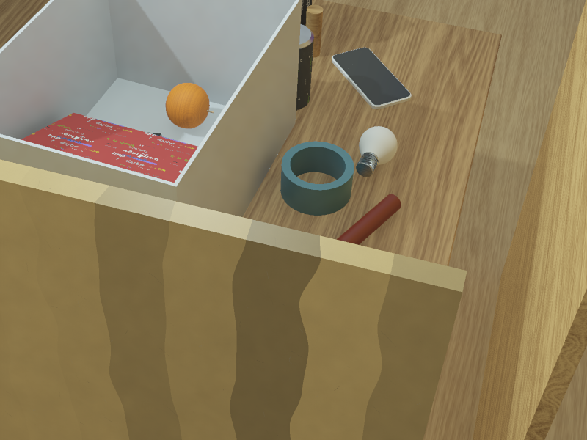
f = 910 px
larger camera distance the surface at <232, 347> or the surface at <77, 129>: the surface at <77, 129>
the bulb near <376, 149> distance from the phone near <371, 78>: 0.22 meters
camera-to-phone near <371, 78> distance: 1.45 meters
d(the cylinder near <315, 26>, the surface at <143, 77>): 0.28 meters
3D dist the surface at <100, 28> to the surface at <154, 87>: 0.13 meters
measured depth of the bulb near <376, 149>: 1.28 meters
